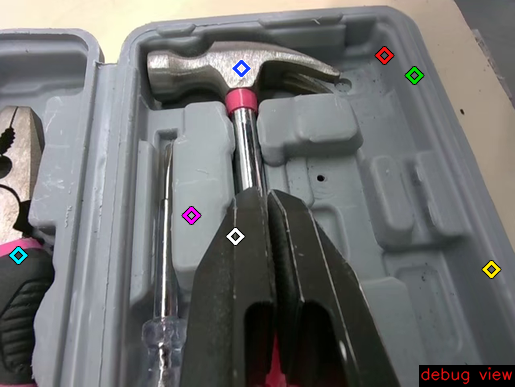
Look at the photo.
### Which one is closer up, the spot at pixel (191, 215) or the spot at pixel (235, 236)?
the spot at pixel (235, 236)

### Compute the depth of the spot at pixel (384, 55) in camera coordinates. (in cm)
12.8 cm

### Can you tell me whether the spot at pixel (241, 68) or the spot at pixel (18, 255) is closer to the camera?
the spot at pixel (18, 255)

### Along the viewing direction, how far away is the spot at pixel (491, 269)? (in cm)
9.0 cm

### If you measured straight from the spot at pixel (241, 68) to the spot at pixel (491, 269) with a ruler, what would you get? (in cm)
10.5 cm

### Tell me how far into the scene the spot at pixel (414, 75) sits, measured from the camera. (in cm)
11.5 cm

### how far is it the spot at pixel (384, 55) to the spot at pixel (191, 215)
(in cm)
10.0 cm

